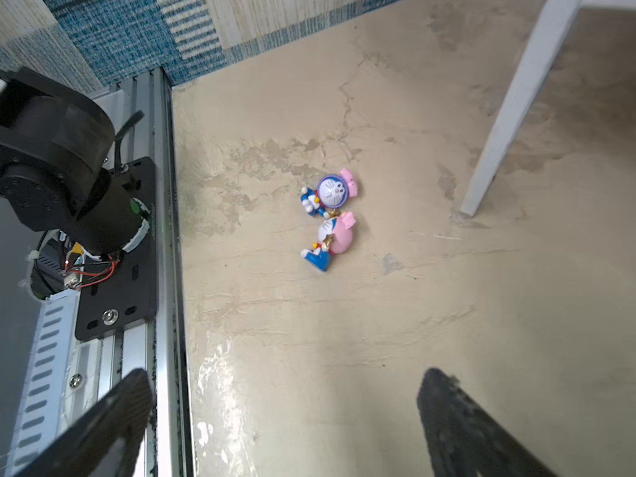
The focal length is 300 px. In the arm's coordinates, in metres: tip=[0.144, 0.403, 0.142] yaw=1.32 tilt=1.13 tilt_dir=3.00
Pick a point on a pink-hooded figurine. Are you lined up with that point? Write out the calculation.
Pink-hooded figurine: pixel (333, 241)
Spot straight below the gripper: (324, 427)
Offset right in the picture ≈ 0.019 m
Offset up in the picture ≈ 0.113 m
Picture right, in the arm's axes = (cos(yaw), sin(yaw)) = (cos(1.32), sin(1.32)) = (0.248, 0.969)
Picture up, in the arm's axes = (-sin(yaw), cos(yaw)) = (-0.969, 0.248)
Move = offset right · picture right + offset up · picture up = 0.019 · (0.248, 0.969) + 0.113 · (-0.969, 0.248) = (-0.105, 0.046) m
Goal = tip + move = (0.144, 0.403) + (-0.105, 0.046) = (0.039, 0.449) m
Length of the move = √((-0.105)² + 0.046²) = 0.115 m
Lined up (within 0.02 m)? 0.115 ≥ 0.02, so no
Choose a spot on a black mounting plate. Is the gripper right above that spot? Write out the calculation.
Black mounting plate: pixel (126, 292)
Spot straight below the gripper: (324, 427)
Offset right in the picture ≈ -0.170 m
Offset up in the picture ≈ 0.098 m
Picture right, in the arm's axes = (cos(yaw), sin(yaw)) = (cos(1.32), sin(1.32)) = (0.248, 0.969)
Picture up, in the arm's axes = (-sin(yaw), cos(yaw)) = (-0.969, 0.248)
Move = offset right · picture right + offset up · picture up = -0.170 · (0.248, 0.969) + 0.098 · (-0.969, 0.248) = (-0.137, -0.140) m
Goal = tip + move = (0.144, 0.403) + (-0.137, -0.140) = (0.007, 0.263) m
Length of the move = √((-0.137)² + (-0.140)²) = 0.196 m
Lined up (within 0.02 m)? 0.196 ≥ 0.02, so no
